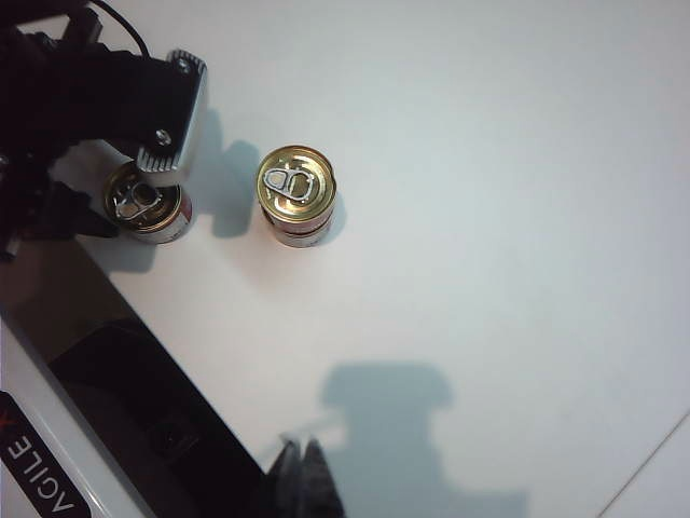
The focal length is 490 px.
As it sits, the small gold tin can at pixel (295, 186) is 10.8 cm tall.
